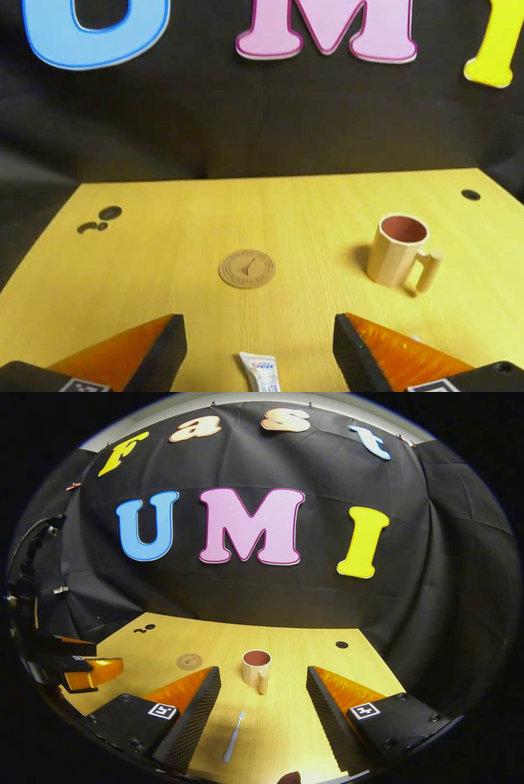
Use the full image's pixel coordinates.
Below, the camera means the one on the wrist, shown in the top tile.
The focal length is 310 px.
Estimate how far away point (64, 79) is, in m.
0.477
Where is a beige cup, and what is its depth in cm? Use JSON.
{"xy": [399, 250], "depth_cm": 39.5}
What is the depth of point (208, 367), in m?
0.319
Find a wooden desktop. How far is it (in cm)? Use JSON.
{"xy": [184, 253], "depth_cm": 51.4}
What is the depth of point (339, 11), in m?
0.462
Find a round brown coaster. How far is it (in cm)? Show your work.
Position in the image: (245, 268)
Endpoints: (218, 269), (275, 269)
Apparent size = 275 - 218 = 57 px
Physical size ≈ 9.3 cm
Distance from the camera = focal length × physical size / apparent size = 310 × 9.3 / 57 = 50.6 cm
